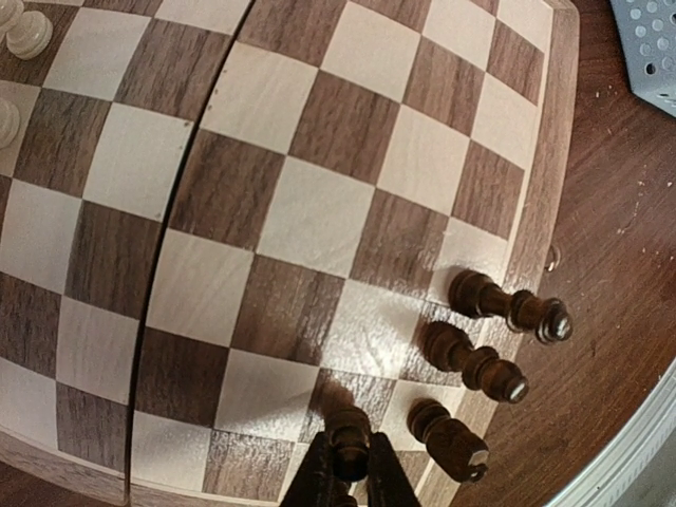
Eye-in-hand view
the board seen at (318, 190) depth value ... 10.6 cm.
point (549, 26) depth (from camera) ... 12.6 cm.
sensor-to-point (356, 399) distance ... 11.9 cm.
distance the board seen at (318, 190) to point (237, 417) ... 7.8 cm.
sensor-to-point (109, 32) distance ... 7.9 cm.
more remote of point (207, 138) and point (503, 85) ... Point (503, 85).
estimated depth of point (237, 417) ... 10.7 cm.
